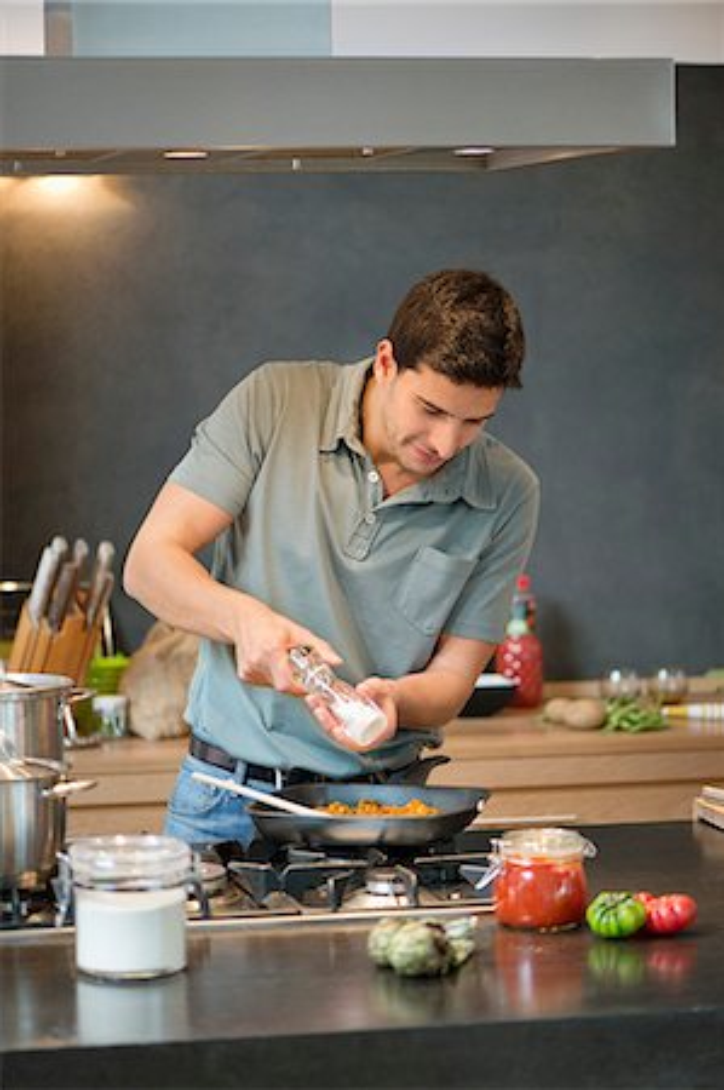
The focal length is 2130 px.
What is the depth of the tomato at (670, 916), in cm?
269.9
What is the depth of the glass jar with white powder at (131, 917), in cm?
252.0
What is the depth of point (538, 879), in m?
2.74
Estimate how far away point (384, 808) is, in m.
3.14
